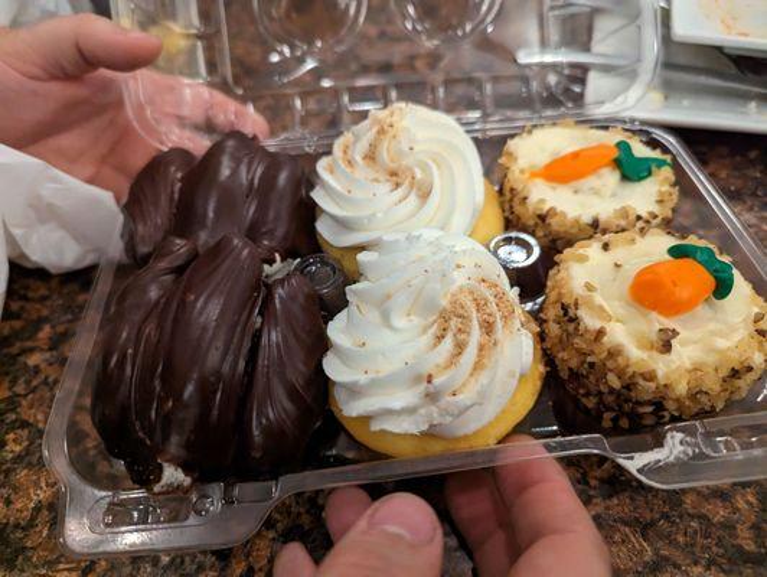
<question>Determine whether the carrot cake cupcake at (x=652, y=328) is positioned farther from the camera than the point at (x=371, y=137). Format: JSON</question>
<answer>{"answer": false}</answer>
<question>What distance is the cupcake at (x=433, y=348) from the camera at in mm? Format: JSON</question>
<answer>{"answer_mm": 304}</answer>
<question>Estimate depth: the point at (x=41, y=349). Use mm. Format: JSON</question>
<answer>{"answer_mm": 375}</answer>
<question>If I'm looking through this camera, how far away is the point at (x=71, y=303) in mm? Format: JSON</question>
<answer>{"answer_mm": 392}</answer>
<question>Compute the norm of the vector from the cupcake at (x=433, y=348) to the point at (x=68, y=65). Use mm. Format: JSON</question>
<answer>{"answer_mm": 190}</answer>
<question>Please give distance of the point at (x=71, y=303) from the carrot cake cupcake at (x=652, y=328). Use mm. Format: JSON</question>
<answer>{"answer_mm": 213}</answer>
